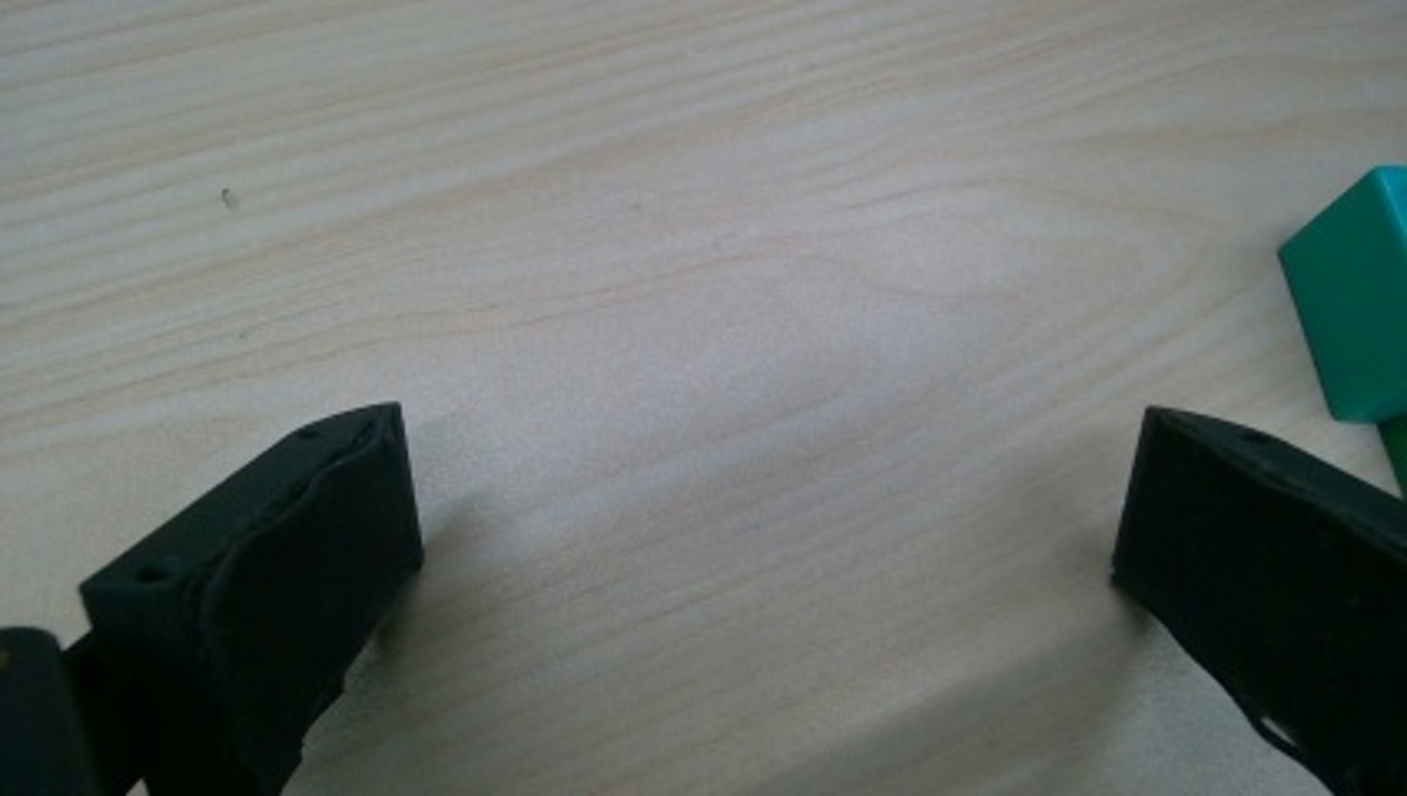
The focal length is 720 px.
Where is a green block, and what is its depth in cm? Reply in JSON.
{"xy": [1345, 257], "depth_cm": 10.5}
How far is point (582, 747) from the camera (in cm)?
8.6
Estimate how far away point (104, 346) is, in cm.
11.1
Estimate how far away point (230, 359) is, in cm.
11.0
